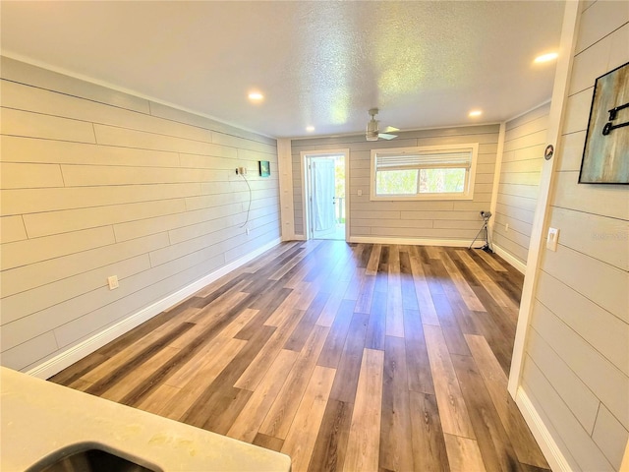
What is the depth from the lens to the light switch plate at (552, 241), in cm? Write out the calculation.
Edge pixels: (554, 227), (550, 250)
Real size parallel to the image plane ≈ 11.5 cm
Apparent size = √((554 - 550)² + (250 - 227)²) = 23 px
Focal length ≈ 260 px
Depth = focal length × real size / apparent size = 260 × 11.5 / 23 = 130.0 cm
